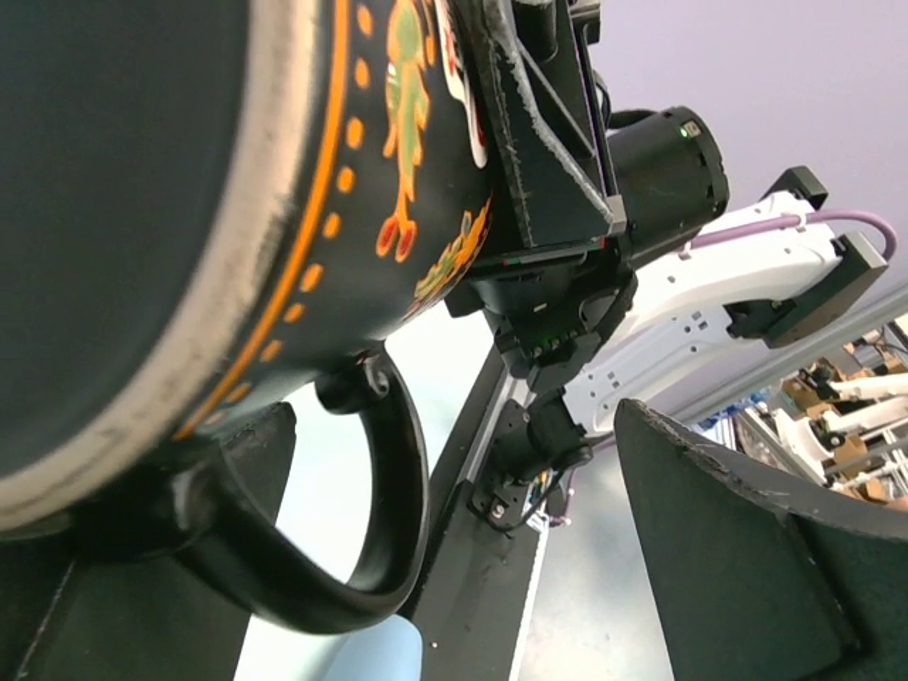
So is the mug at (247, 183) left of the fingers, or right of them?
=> Left.
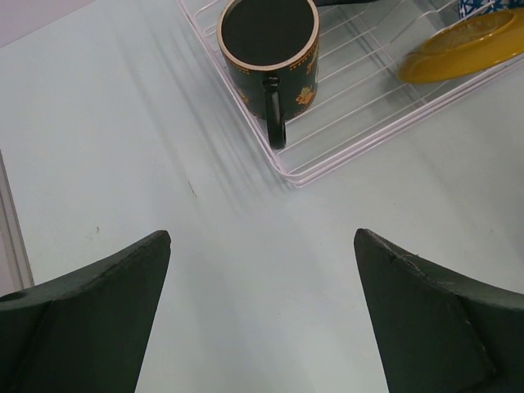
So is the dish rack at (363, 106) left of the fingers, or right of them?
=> Right.
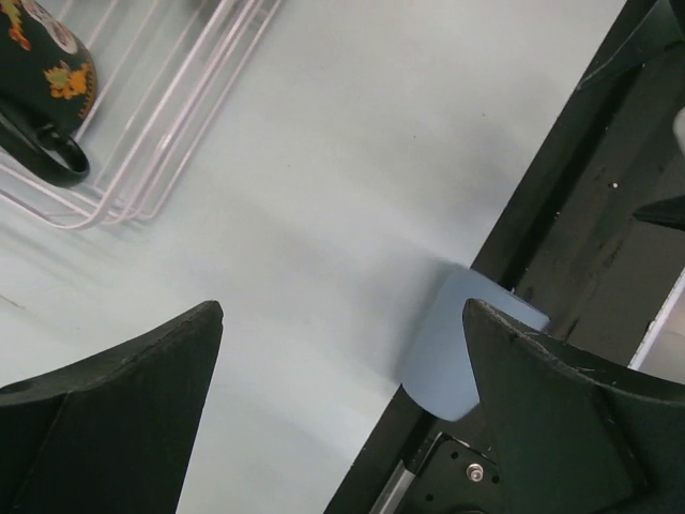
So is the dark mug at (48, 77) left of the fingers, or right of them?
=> Left.
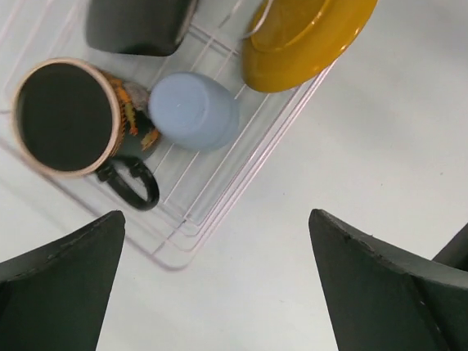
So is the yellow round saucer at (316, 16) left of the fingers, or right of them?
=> Right.
